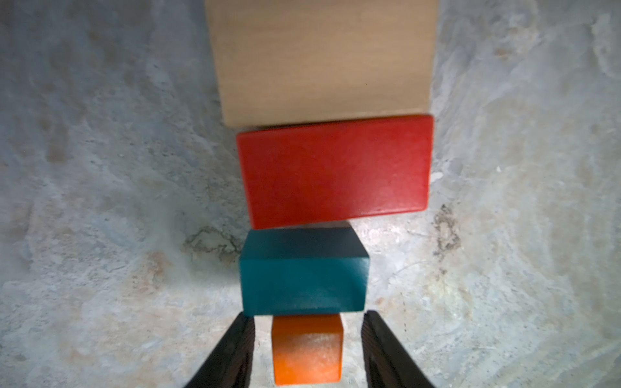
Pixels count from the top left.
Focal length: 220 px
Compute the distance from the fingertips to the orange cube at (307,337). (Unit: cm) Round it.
1 centimetre
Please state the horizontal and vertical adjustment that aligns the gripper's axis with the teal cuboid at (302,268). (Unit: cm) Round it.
0 centimetres to the left, then 3 centimetres up
